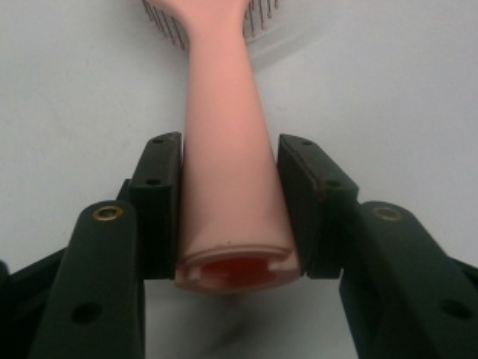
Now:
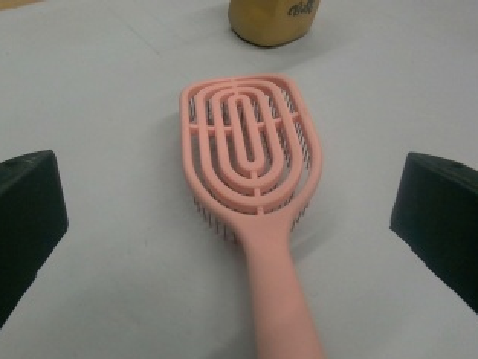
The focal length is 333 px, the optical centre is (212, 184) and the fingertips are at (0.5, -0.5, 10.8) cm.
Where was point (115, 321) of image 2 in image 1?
[44, 136]
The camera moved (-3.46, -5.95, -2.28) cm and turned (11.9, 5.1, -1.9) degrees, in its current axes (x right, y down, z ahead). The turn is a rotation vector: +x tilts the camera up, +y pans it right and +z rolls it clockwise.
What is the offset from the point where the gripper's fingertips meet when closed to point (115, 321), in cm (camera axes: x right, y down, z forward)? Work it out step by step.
Match in image 1: (44, 136)
Lens distortion: small
Without the rotation = (44, 136) rotated by (-11.9, -5.1, 1.9) degrees = (8, 199)
Disparity in y = 199 - 321 = -122 px
Pixels from centre = 199 - 184 = 15 px
Depth = (focal length · move down - pixels from centre · move ahead) / disparity = (333 · (-5.95) - 15 · (-2.28)) / (-122) = (-1981.35 - (-34.2)) / (-122) = -1947.15 / (-122) = 16.0 cm
Right of the camera = (x - centre x) · depth / focal length = (115 - 212) · 16.0 / 333 = -4.7 cm
Down from the camera = (y - centre y) · depth / focal length = (321 - 184) · 16.0 / 333 = 6.6 cm
From the fingertips = (right, down, depth) - fingertips = (-4.7, 6.6, 16.0) - (0.5, -0.5, 10.8) = (-5.2, 7.1, 5.2) cm
Between the fingers? no
